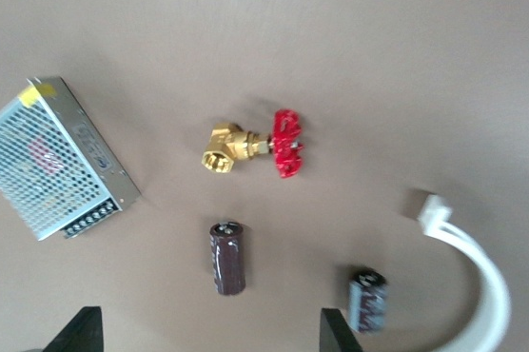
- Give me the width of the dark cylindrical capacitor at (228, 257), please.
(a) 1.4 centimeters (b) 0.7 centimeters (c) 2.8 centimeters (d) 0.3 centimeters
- c
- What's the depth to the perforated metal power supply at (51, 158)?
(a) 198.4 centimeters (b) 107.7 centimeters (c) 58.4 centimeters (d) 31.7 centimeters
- d
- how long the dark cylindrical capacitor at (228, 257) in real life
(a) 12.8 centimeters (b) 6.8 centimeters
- b
